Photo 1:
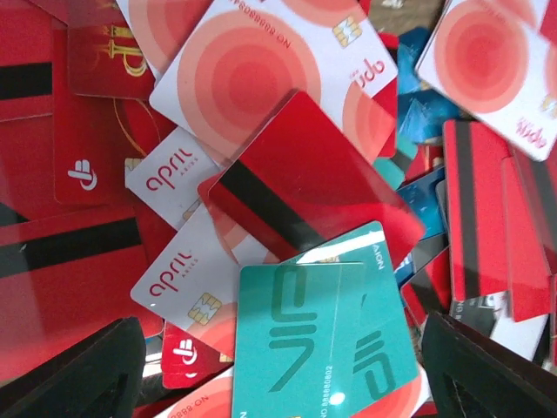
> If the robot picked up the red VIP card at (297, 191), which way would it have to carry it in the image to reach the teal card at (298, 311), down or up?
down
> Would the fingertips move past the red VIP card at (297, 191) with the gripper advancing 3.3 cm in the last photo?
nope
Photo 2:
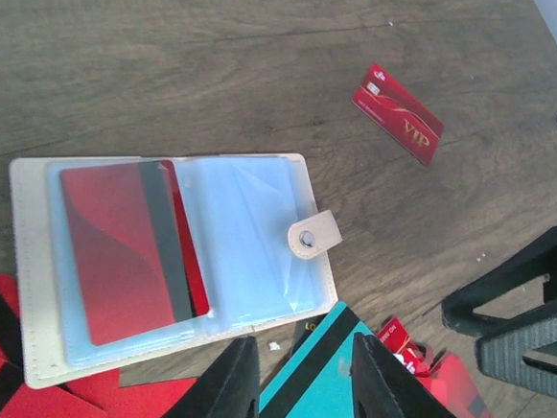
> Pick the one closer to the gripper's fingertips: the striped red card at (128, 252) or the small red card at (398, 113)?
the striped red card
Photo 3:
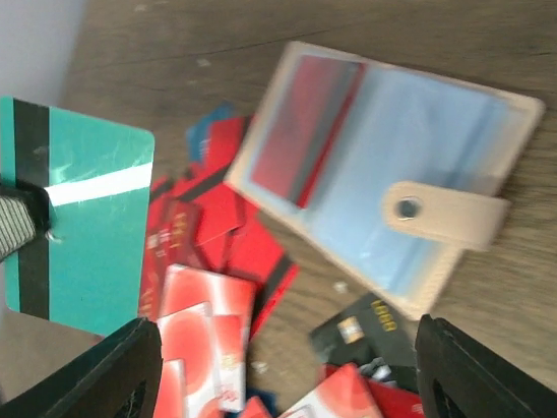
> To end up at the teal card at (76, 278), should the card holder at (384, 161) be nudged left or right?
left
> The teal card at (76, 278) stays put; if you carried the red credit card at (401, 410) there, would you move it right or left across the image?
left
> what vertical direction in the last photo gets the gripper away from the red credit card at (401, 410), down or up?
up
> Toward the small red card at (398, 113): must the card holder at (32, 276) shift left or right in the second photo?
right
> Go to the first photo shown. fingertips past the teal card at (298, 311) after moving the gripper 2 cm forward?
nope
